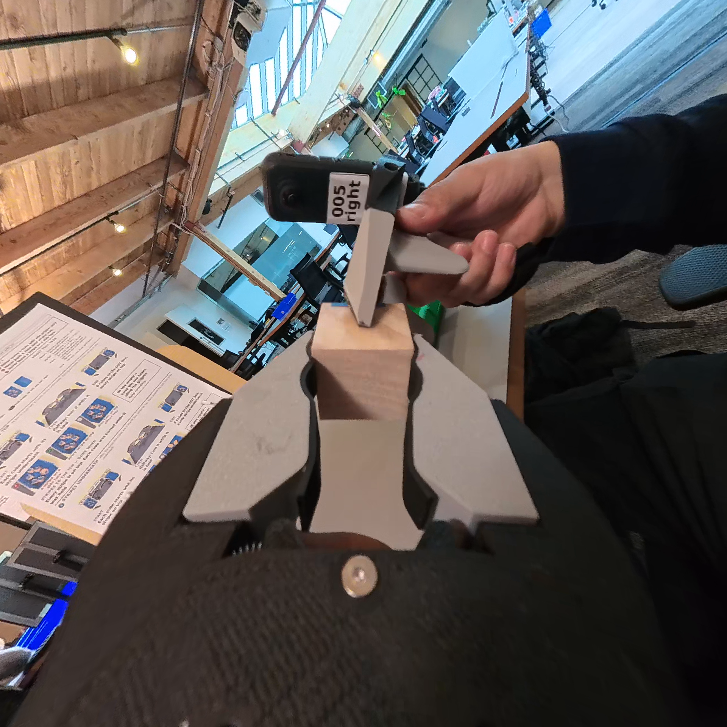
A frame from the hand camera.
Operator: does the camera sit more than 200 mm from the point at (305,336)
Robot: No
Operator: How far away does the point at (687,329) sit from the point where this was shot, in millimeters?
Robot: It's roughly 940 mm from the lens.
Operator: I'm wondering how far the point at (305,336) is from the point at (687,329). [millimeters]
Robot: Somewhere around 1311 mm.
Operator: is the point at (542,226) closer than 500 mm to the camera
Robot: Yes
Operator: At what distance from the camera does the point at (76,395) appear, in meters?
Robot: It's 0.534 m away.
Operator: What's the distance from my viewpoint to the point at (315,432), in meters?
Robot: It's 0.081 m away.
